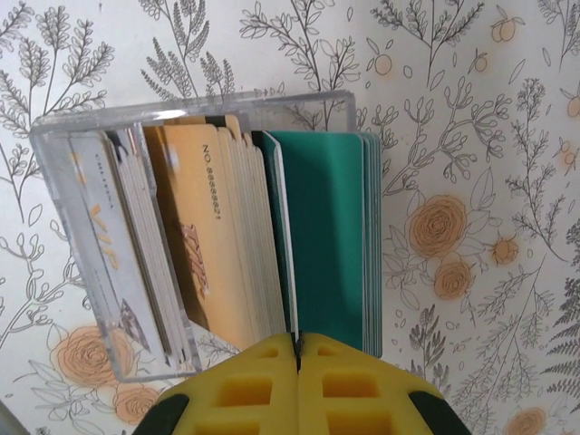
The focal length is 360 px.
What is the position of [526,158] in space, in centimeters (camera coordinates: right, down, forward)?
(13.7, -3.5, 20.6)

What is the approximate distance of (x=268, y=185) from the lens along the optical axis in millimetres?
108

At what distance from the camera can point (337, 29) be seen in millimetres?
161

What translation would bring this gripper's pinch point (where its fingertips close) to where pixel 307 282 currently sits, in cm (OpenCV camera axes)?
(0.4, -1.4, 2.3)

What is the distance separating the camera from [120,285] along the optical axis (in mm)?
136

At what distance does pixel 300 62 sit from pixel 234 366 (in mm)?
136

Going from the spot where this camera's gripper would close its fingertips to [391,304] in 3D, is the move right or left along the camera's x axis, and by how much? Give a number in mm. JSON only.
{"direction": "right", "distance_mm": 60}

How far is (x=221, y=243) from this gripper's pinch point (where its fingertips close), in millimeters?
44

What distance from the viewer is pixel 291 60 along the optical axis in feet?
0.53

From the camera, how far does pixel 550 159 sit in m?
0.21

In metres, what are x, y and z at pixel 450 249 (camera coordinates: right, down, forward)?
(0.097, 0.020, 0.215)

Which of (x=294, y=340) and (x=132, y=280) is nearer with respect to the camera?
(x=294, y=340)

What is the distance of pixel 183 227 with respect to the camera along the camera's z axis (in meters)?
0.13

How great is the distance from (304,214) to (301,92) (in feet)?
0.26

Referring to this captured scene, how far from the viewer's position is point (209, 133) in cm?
10.4

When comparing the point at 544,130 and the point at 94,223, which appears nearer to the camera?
the point at 94,223

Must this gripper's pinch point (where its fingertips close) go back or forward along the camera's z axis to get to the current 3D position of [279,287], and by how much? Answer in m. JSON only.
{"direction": "forward", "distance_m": 0.025}

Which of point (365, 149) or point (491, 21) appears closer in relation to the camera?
point (365, 149)

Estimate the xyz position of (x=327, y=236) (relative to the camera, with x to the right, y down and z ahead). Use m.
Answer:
(0.011, 0.006, 0.110)

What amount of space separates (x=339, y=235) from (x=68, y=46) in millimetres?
132

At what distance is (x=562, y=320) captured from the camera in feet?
0.85

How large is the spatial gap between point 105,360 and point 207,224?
0.12m

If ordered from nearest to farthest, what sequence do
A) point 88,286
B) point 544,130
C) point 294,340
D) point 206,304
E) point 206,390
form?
1. point 206,390
2. point 294,340
3. point 206,304
4. point 88,286
5. point 544,130

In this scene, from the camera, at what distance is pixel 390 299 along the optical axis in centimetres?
21.7

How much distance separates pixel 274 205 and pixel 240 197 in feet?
0.03

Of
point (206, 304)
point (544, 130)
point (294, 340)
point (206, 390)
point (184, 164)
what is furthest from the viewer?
point (544, 130)

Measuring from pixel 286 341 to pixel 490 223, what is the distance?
181 millimetres
